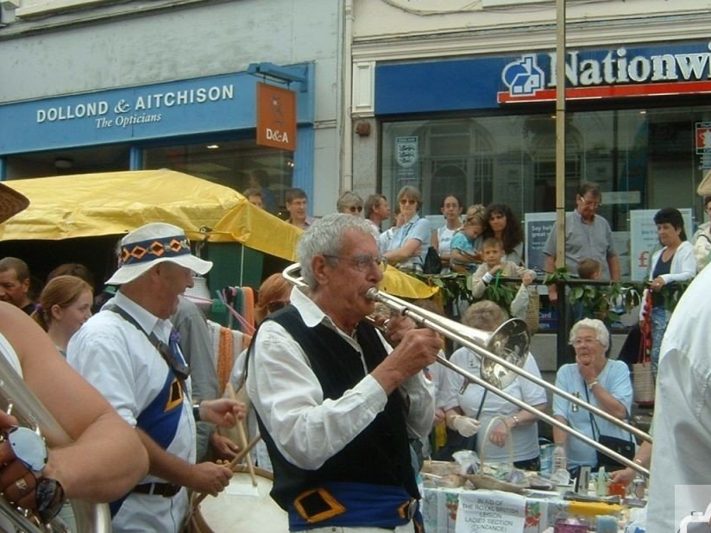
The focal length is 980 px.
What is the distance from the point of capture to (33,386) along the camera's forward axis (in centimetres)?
210

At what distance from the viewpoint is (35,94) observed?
588 inches

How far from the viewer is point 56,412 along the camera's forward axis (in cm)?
210

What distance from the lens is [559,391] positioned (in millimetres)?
3638

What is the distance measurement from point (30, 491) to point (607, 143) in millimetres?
10640

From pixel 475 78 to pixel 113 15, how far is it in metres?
5.71

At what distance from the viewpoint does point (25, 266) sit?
711 cm

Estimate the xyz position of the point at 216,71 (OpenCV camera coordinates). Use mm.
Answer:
(-1877, -2633, 13229)

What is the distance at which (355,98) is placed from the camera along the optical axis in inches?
486

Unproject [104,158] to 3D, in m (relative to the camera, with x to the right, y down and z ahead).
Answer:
(-3.79, -1.64, 14.86)

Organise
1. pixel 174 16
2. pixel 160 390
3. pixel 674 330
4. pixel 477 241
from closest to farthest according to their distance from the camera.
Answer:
pixel 674 330 → pixel 160 390 → pixel 477 241 → pixel 174 16

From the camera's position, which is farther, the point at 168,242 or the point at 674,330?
the point at 168,242

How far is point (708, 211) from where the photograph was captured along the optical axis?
26.6 feet

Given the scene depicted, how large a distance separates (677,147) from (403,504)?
916 cm

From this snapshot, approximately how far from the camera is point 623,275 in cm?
1111

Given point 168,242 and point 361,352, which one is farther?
point 168,242

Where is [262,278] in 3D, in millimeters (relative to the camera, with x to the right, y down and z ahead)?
(-855, 107, 9033)

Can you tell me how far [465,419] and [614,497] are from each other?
1232 mm

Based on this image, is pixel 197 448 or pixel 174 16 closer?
pixel 197 448

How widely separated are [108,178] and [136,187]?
61 cm

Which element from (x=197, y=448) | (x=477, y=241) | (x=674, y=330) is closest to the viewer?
(x=674, y=330)

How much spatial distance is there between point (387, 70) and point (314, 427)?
31.8ft

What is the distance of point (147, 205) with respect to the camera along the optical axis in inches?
330
